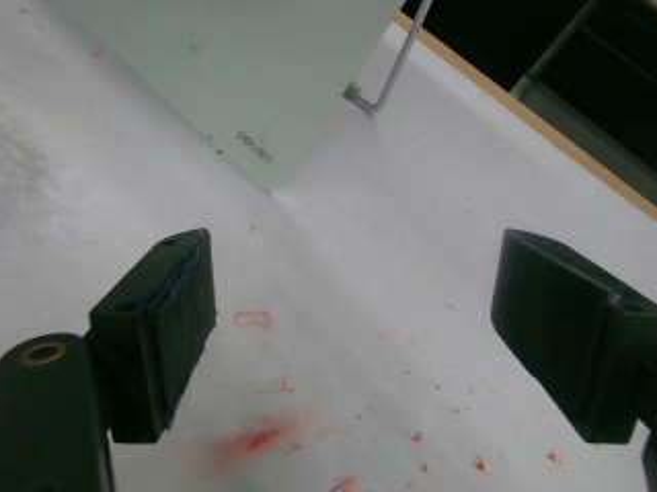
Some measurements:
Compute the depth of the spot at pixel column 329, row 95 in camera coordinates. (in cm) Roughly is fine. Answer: 19 centimeters
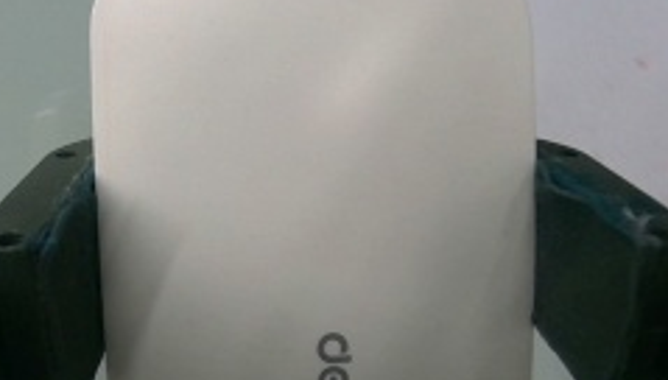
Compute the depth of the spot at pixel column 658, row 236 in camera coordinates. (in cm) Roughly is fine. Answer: 8 centimeters
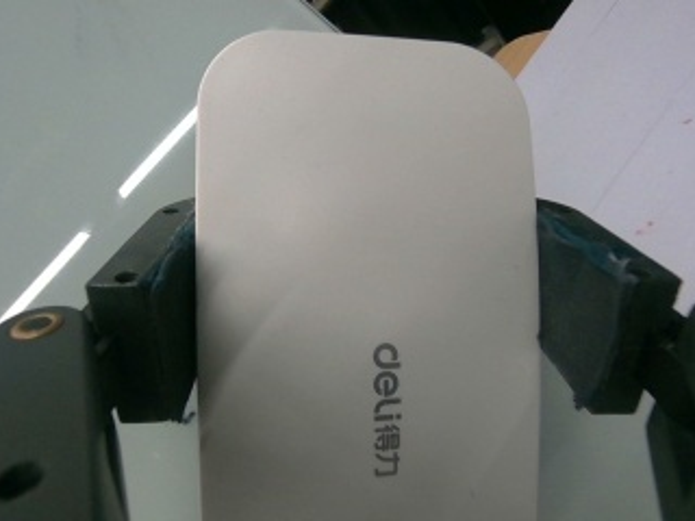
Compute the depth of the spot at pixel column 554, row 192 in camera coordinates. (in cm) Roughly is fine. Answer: 30 centimeters
